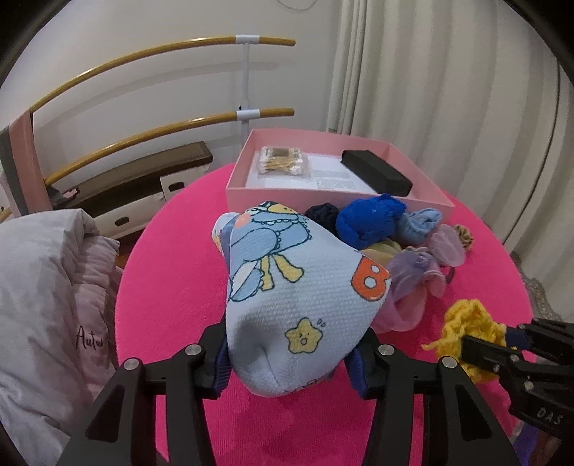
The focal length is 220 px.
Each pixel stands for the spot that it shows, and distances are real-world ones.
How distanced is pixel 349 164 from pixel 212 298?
1.109 feet

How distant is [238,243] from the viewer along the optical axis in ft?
0.34

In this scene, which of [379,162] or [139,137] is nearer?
[379,162]

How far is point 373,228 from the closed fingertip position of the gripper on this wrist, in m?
0.14

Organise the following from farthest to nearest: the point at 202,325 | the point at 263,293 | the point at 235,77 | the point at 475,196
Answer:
the point at 235,77 → the point at 475,196 → the point at 202,325 → the point at 263,293

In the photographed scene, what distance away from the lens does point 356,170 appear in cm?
39.3

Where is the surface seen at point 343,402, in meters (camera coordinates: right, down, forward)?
(0.050, 0.132, 0.143)

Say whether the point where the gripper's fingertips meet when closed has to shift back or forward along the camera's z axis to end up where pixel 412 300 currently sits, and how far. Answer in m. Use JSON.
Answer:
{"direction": "forward", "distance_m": 0.062}

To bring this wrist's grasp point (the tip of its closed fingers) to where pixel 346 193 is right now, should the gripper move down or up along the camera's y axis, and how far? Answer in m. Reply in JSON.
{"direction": "up", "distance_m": 0.087}

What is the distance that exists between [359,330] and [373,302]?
12 millimetres

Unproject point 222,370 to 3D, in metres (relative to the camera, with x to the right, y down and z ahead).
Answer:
(-0.023, 0.051, 0.075)

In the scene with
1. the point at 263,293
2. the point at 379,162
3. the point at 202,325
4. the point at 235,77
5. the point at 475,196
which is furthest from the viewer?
the point at 235,77

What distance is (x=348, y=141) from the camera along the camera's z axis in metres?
0.43

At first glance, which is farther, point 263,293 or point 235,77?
point 235,77

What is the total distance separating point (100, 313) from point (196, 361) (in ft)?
2.03

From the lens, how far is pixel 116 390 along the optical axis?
4.8 cm

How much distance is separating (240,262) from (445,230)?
21.2 cm

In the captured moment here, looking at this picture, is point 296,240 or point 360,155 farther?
point 360,155

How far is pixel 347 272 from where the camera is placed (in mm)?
84

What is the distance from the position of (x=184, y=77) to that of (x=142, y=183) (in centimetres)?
69.9

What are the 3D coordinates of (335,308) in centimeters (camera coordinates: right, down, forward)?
(1.9, 2.6, 7.8)

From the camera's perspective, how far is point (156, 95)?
104.4 centimetres

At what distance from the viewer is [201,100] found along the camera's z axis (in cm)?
119.5

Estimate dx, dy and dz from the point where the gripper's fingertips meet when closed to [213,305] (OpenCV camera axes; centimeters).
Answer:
(-6.7, 3.2, 8.0)

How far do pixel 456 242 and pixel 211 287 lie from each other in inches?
10.32

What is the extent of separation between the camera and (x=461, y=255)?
181 millimetres

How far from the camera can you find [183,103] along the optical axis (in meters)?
1.16
